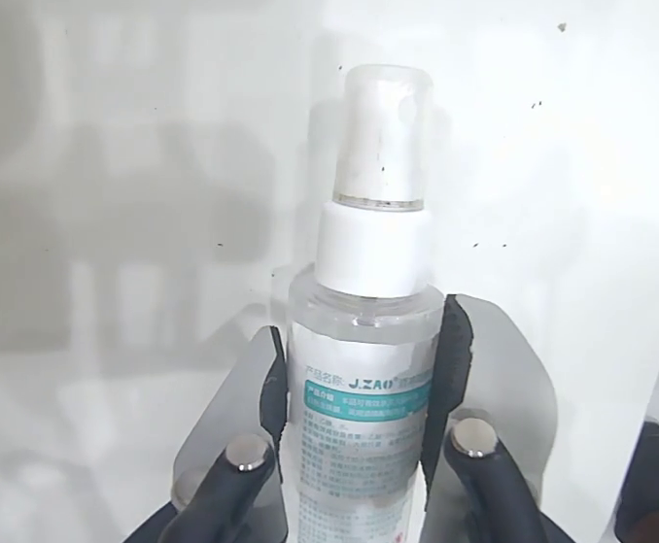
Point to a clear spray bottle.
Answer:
[373,233]

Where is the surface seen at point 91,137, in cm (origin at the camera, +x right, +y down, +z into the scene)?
(-7.1, -3.9, 15.0)

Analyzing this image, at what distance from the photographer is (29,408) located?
17.5 centimetres

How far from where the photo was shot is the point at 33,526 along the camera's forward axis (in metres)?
0.187

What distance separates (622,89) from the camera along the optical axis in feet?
0.412

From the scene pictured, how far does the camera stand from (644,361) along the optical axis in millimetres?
139

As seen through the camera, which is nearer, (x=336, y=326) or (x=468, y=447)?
(x=468, y=447)

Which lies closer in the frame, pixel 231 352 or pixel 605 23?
pixel 605 23

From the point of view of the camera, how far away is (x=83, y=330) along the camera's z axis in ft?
0.540

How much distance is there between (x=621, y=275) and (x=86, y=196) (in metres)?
0.167

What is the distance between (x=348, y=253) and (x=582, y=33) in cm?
9.0

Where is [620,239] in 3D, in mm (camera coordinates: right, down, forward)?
(86, -10, 133)

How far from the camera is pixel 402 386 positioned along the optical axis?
0.338 feet

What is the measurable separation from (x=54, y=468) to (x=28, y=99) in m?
0.132

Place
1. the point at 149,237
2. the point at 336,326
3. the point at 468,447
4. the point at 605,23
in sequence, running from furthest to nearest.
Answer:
the point at 149,237
the point at 605,23
the point at 336,326
the point at 468,447

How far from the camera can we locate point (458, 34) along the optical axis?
0.424 ft

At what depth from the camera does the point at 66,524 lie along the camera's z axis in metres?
0.185
